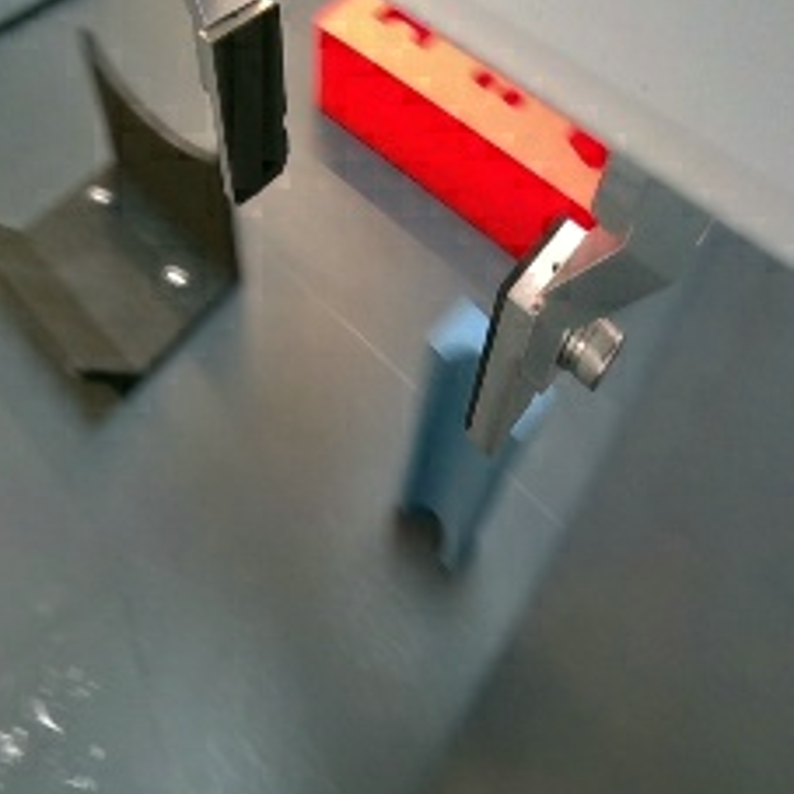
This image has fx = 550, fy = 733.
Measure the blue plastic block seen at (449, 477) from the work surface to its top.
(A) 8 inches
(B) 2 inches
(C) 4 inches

C

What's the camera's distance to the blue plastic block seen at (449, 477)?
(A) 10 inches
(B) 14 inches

A

